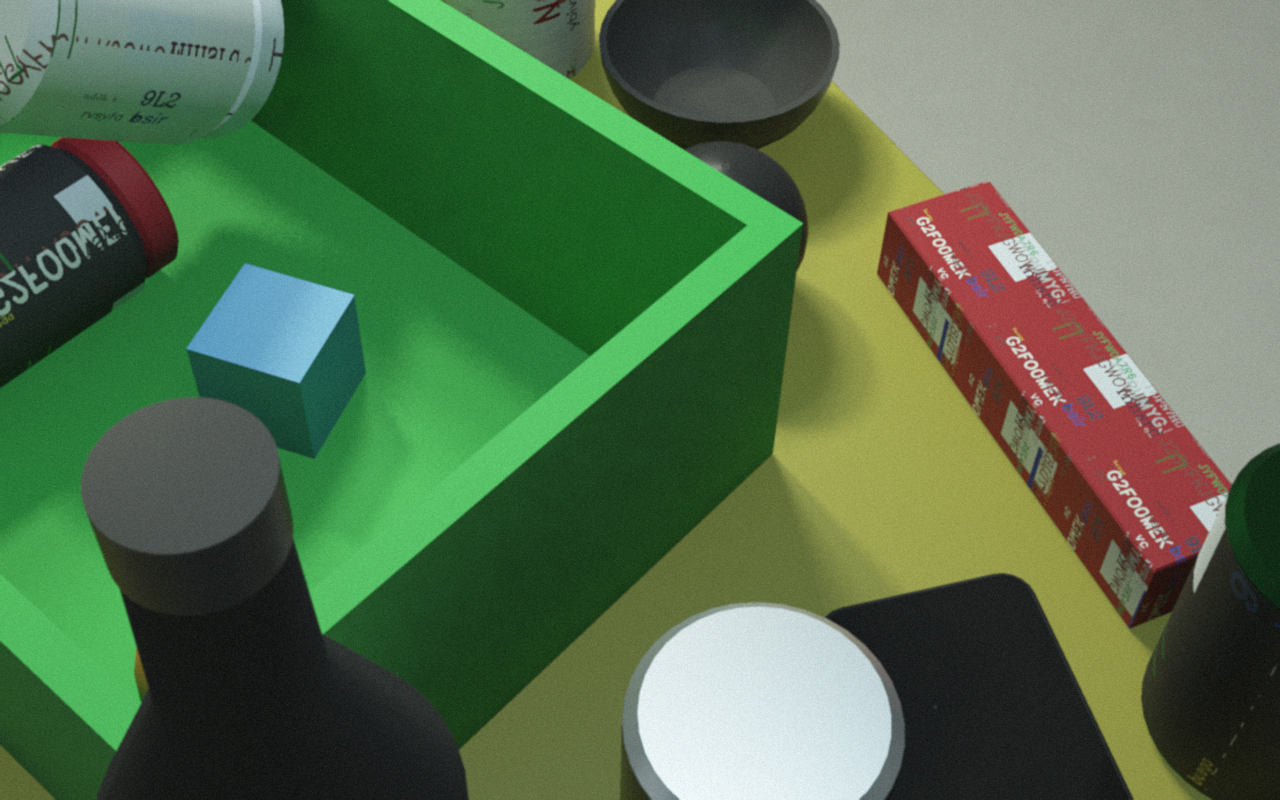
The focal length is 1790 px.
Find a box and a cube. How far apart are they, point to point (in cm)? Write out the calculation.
Box: pixel (1056, 395), depth ~ 63.2 cm
Cube: pixel (281, 355), depth ~ 62.3 cm
Offset across the image ~ 27.2 cm
Depth offset = 63.2 - 62.3 = 0.9 cm
Straight-line distance = sqrt(offset across the image**2 + depth offset**2) = sqrt(27.2**2 + 0.9**2) = 27.2 cm
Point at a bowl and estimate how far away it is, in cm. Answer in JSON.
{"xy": [719, 66], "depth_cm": 78.7}
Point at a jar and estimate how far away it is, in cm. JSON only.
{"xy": [73, 243], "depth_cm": 64.0}
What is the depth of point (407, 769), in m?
0.345
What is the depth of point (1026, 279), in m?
0.667
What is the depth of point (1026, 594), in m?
0.613
